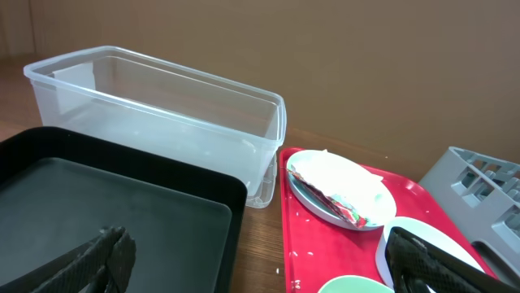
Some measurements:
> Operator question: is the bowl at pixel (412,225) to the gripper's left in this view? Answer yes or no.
No.
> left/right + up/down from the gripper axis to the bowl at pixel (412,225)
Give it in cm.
Move 19.9 cm right and 17.1 cm down.
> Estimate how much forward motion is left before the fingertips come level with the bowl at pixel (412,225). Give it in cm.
That'd be 19.4 cm.
